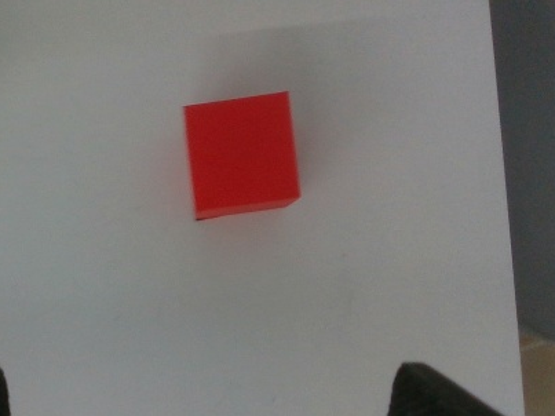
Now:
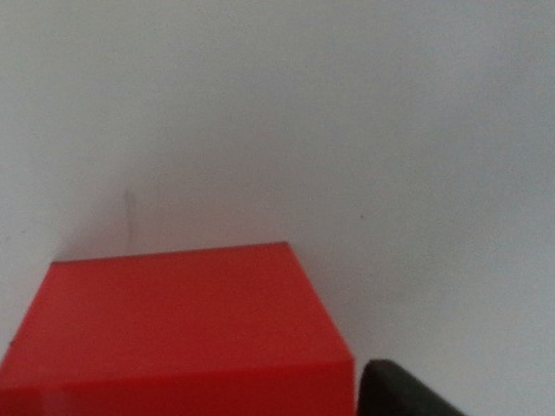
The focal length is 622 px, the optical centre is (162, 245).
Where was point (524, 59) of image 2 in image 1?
[364, 49]
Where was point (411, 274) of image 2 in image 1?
[335, 134]
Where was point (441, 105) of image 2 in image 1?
[336, 66]
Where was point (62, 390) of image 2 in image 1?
[212, 105]
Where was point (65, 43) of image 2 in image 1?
[197, 48]
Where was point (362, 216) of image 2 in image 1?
[312, 110]
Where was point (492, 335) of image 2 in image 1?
[373, 161]
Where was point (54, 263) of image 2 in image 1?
[189, 132]
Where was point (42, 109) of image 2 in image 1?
[187, 71]
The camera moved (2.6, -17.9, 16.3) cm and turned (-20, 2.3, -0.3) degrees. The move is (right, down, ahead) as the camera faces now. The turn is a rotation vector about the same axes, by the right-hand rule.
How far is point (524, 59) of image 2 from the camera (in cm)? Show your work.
Match in image 1: (364, 49)
Lens distortion: small
Corrected for the turn = (364, 49) rotated by (20, -2.3, 0.3) degrees = (376, -226)
Parallax in y = -226 - 59 = -285 px
Pixels from centre = -226 - 245 = -471 px
Depth = (focal length * move down - pixels from centre * move ahead) / parallax = (622 * (-17.9) - (-471) * 16.3) / (-285) = (-11133.8 - (-7677.3)) / (-285) = -3456.5 / (-285) = 12.1 cm
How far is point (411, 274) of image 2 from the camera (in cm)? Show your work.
Match in image 1: (335, 134)
Lens distortion: small
Corrected for the turn = (335, 134) rotated by (20, -2.3, 0.3) degrees = (331, -112)
Parallax in y = -112 - 274 = -386 px
Pixels from centre = -112 - 245 = -357 px
Depth = (focal length * move down - pixels from centre * move ahead) / parallax = (622 * (-17.9) - (-357) * 16.3) / (-386) = (-11133.8 - (-5819.1)) / (-386) = -5314.7 / (-386) = 13.8 cm
